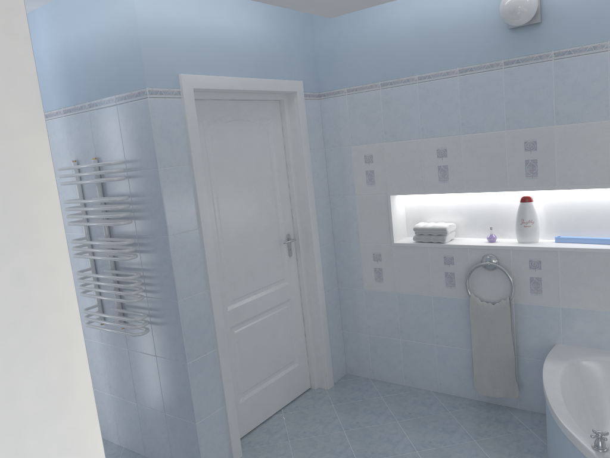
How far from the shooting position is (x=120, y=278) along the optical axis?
2681 mm

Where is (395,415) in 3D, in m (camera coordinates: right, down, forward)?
(0.56, 1.16, 3.28)

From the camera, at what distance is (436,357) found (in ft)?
11.4

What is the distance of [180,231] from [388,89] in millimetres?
1592

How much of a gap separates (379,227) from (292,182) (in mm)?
656

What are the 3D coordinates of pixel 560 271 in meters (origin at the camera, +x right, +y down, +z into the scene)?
(1.41, 0.23, 2.91)

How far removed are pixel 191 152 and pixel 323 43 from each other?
1.38 meters

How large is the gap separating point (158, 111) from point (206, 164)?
47cm

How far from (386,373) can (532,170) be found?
1706mm

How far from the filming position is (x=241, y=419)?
3.19m

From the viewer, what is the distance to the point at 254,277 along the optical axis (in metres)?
3.28

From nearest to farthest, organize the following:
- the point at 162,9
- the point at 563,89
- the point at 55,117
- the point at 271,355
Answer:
the point at 162,9
the point at 563,89
the point at 55,117
the point at 271,355

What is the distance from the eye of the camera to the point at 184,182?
2.69 meters

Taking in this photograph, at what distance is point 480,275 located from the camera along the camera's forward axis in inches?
126

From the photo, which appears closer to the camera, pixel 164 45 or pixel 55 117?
pixel 164 45

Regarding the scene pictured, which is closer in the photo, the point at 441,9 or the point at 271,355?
the point at 441,9

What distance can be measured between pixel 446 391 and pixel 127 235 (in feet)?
7.35

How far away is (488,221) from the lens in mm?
3293

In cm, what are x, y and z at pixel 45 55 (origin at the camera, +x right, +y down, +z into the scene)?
(-145, -97, 295)

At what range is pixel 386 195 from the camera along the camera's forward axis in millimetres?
3462

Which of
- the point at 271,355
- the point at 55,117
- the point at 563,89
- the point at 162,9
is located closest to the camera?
the point at 162,9

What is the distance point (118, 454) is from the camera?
3168 mm

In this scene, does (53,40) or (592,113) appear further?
(53,40)
